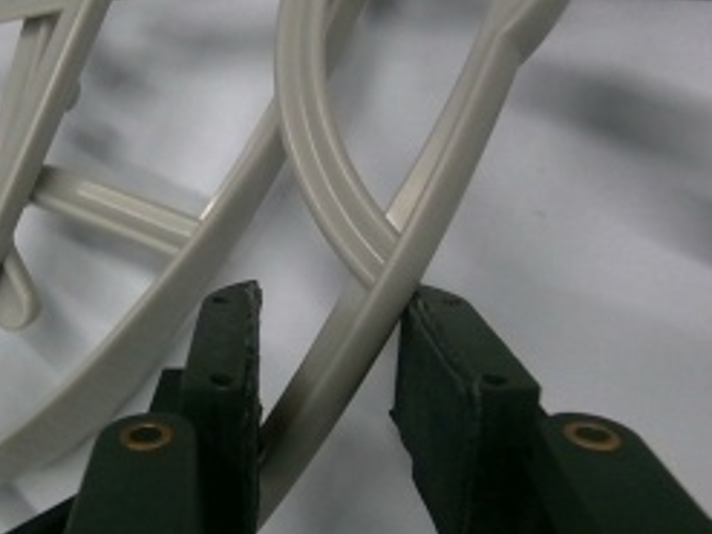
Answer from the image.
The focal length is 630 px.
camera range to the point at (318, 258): 13.1 centimeters
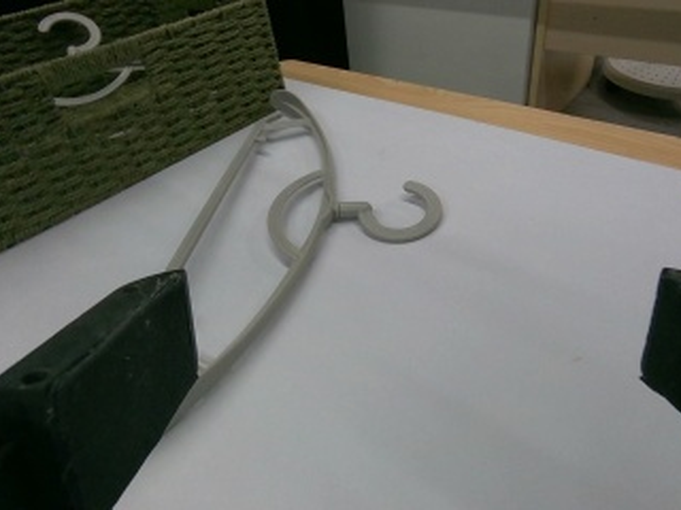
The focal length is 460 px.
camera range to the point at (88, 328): 7.2 centimeters
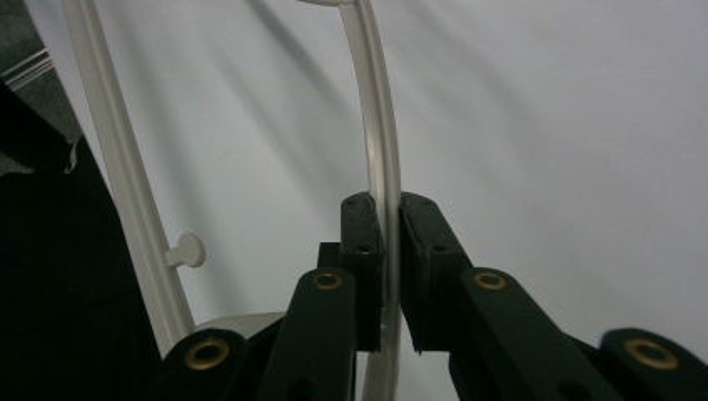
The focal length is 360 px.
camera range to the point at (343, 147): 21.0 centimeters
